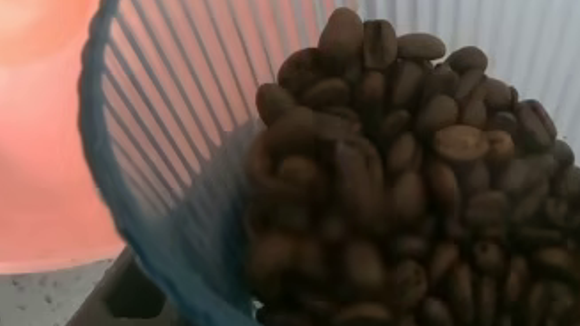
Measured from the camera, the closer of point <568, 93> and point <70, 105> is point <568, 93>.
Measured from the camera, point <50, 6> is 0.198 m away.
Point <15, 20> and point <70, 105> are 0.029 m apart.
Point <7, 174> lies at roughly 0.177 m from the camera.
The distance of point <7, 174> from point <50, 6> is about 0.057 m.
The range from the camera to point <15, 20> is 0.194 m.
